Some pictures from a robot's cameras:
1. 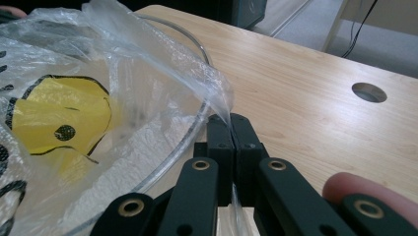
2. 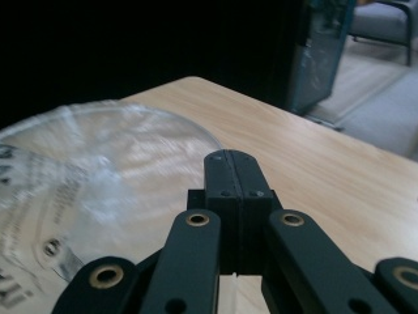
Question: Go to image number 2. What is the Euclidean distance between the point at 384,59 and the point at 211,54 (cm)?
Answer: Around 213.7 centimetres

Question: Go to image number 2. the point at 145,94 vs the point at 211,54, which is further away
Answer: The point at 211,54

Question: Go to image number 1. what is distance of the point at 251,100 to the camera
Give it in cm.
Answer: Around 32.3 centimetres

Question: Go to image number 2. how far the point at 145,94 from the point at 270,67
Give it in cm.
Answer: Around 93.5 centimetres

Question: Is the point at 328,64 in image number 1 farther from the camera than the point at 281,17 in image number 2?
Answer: No

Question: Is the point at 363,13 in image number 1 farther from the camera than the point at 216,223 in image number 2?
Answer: Yes

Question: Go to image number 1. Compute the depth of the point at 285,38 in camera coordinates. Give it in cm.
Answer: Around 175.6 centimetres

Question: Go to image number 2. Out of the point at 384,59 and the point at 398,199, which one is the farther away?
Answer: The point at 384,59

